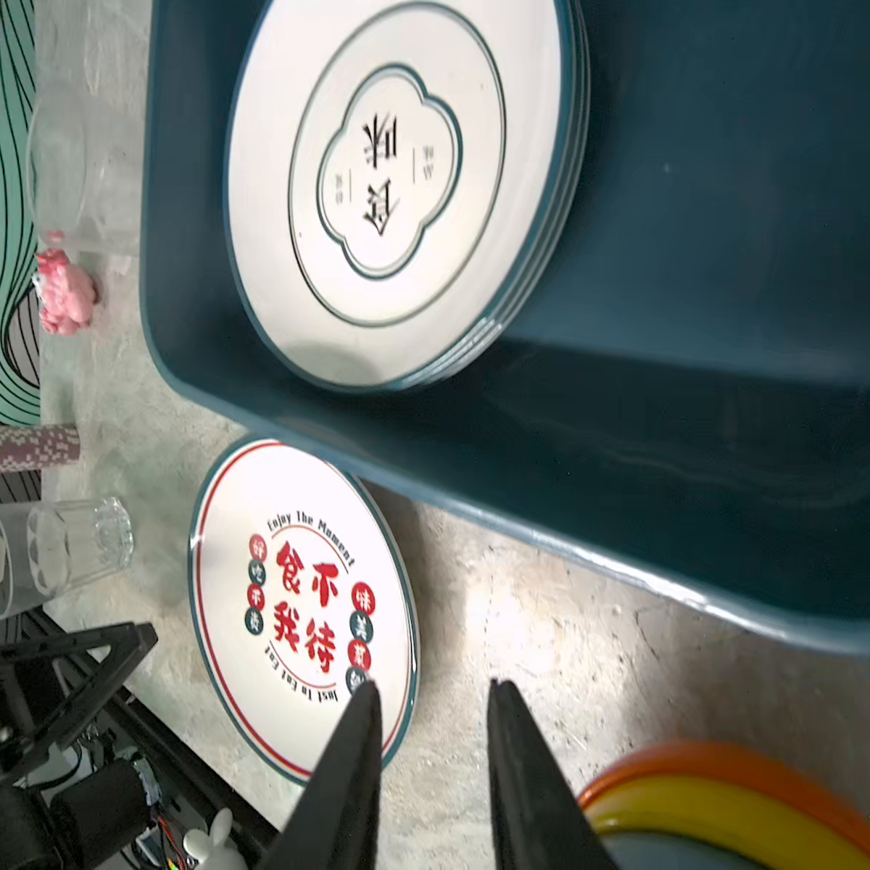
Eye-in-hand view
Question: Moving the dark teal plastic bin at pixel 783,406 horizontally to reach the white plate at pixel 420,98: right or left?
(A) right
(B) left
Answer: B

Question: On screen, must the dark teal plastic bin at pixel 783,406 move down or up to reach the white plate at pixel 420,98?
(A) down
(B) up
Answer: B

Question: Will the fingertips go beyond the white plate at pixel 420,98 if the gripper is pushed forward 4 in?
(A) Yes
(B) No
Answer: B

